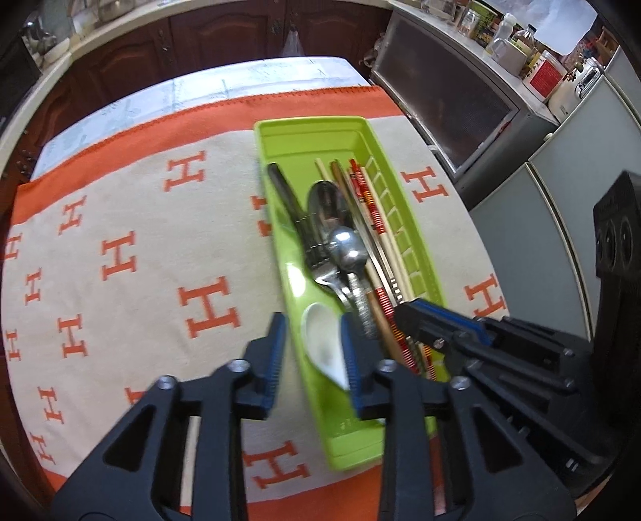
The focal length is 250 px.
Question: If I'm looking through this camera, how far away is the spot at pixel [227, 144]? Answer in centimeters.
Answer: 24.4 centimeters

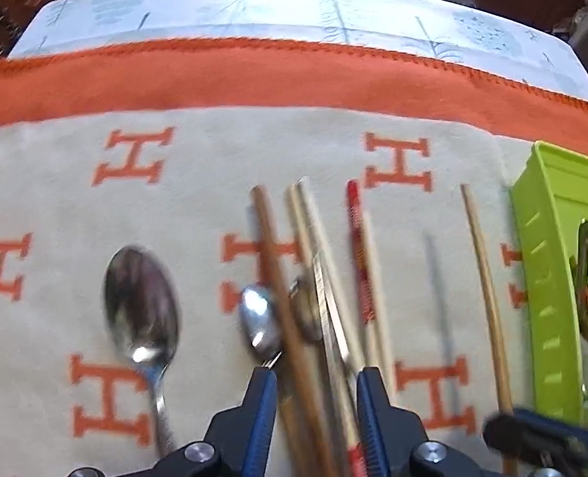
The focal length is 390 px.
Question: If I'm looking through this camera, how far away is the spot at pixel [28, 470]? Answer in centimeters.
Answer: 14.7 centimeters

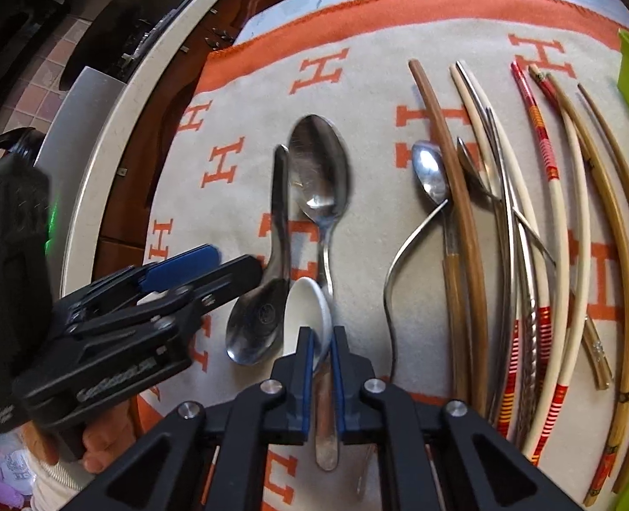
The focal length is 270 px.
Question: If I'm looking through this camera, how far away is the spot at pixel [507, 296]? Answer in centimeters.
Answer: 8.4 centimeters

